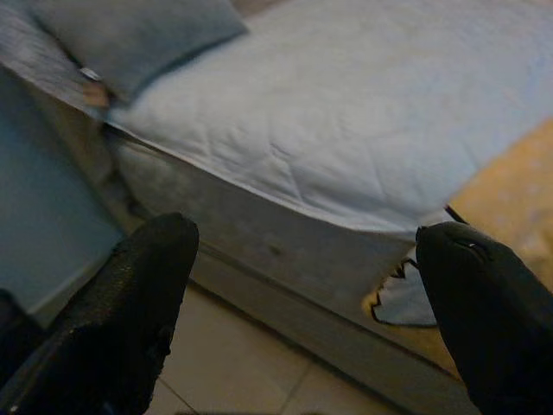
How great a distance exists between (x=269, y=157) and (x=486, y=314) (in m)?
0.46

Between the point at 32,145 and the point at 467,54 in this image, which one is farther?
the point at 32,145

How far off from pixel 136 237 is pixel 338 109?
0.48 meters

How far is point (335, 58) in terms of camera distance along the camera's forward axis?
2.187ft

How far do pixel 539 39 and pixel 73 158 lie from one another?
1067 millimetres

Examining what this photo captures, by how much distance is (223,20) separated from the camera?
87.4cm

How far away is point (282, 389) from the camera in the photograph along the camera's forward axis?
80.9 centimetres

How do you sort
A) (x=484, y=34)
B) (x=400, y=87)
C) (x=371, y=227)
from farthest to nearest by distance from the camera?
(x=484, y=34), (x=400, y=87), (x=371, y=227)

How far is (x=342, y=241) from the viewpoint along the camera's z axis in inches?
18.30

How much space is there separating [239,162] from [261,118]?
0.08 metres

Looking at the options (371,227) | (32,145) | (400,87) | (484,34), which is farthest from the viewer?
(32,145)

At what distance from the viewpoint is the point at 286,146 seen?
507mm

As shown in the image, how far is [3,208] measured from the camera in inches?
35.01

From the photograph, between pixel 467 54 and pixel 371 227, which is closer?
pixel 371 227

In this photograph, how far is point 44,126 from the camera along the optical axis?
90.4cm

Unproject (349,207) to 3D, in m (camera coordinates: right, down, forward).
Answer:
(0.087, -0.003, 0.445)

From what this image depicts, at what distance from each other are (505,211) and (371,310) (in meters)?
0.21

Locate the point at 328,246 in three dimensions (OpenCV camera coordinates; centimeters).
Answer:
(6.8, 5.2, 49.4)

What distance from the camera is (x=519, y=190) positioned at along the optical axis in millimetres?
335

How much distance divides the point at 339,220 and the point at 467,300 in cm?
37.8

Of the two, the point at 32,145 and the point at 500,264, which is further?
the point at 32,145

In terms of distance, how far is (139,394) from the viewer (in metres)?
0.07

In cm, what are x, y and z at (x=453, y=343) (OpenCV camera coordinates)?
(4.2, 3.2, 8.4)
